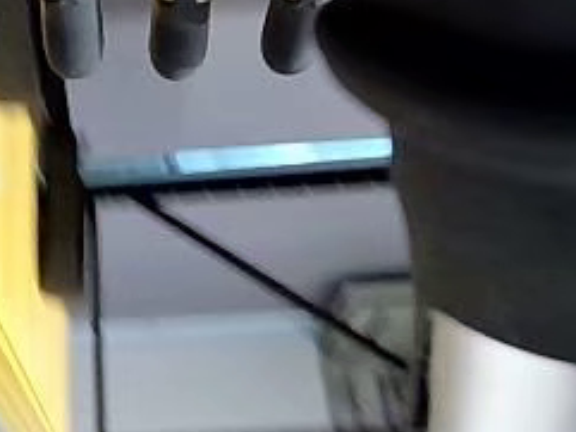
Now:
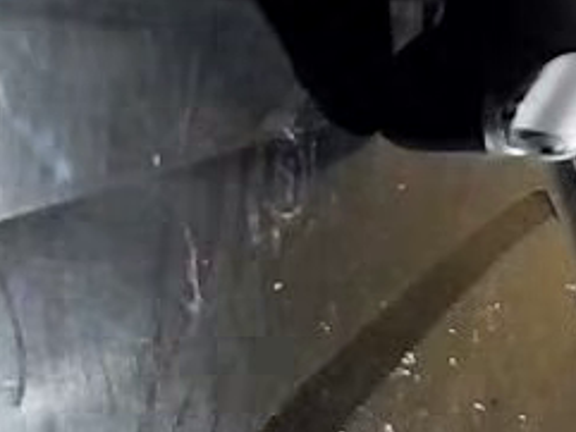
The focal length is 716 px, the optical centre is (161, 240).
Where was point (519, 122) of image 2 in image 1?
moved
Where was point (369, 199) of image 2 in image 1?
out of view
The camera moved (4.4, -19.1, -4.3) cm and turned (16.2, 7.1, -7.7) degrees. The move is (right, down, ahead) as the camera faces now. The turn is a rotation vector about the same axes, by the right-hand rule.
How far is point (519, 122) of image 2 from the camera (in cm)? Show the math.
Match in image 1: it moved, so can't triangulate
Depth ≈ 7.3 cm
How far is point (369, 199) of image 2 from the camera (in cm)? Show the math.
Match in image 1: out of view, so can't triangulate
Depth ≈ 11.6 cm
